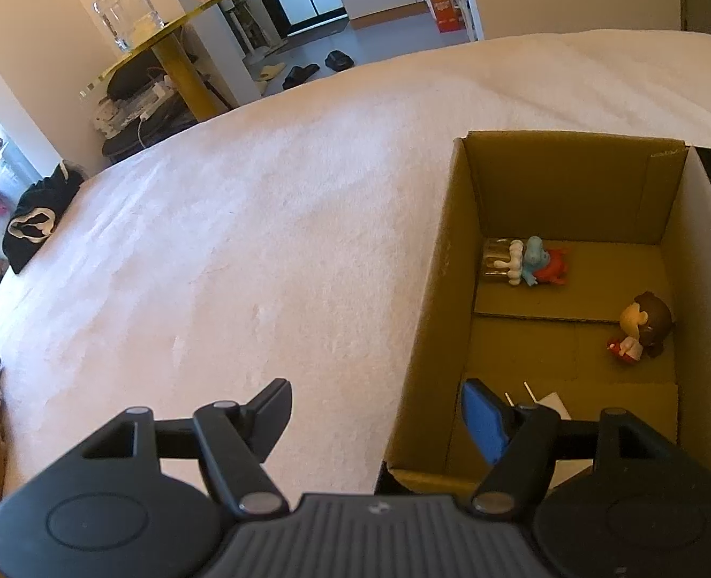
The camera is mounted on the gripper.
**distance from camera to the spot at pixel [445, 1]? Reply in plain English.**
That's 61.4 in.

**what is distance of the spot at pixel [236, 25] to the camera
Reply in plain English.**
Approximately 93.4 in.

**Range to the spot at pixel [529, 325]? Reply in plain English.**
Its depth is about 9.0 in.

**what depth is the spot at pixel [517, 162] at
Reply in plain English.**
About 8.5 in from the camera.

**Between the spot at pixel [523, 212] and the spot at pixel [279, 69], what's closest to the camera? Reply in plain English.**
I'd say the spot at pixel [523, 212].

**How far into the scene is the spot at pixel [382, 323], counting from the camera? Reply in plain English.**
Close to 11.0 in.

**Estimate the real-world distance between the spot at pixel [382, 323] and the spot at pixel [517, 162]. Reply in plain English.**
Around 5.6 in.

